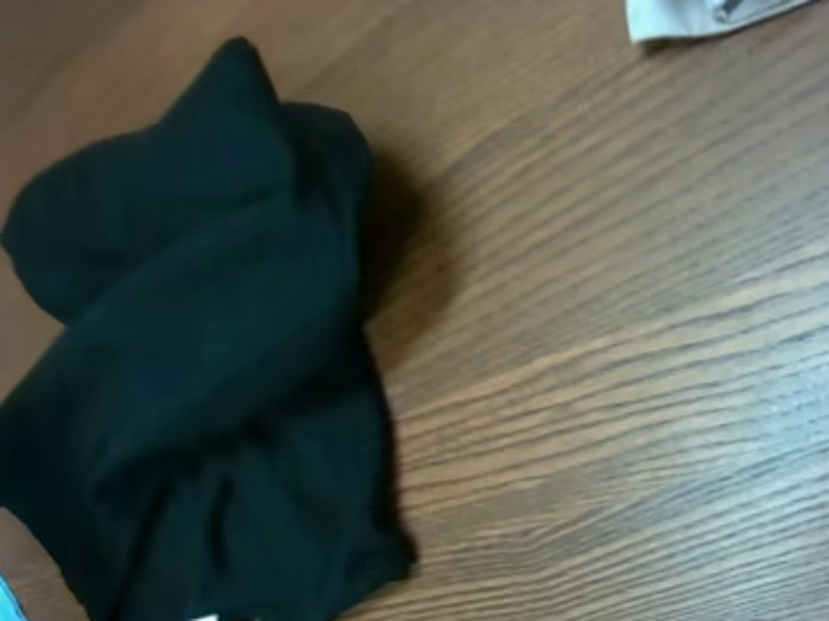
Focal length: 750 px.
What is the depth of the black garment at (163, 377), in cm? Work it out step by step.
Real size ≈ 27.8 cm
Endpoints: (139, 133), (188, 618)
Size in the image = sqrt((188 - 139)^2 + (618 - 133)^2) = 487 px
Distance = focal length * real size / size in the image = 750 * 27.8 / 487 = 42.8 cm
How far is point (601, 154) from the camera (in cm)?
34.2
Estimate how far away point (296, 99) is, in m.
0.446
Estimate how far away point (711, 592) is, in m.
0.297
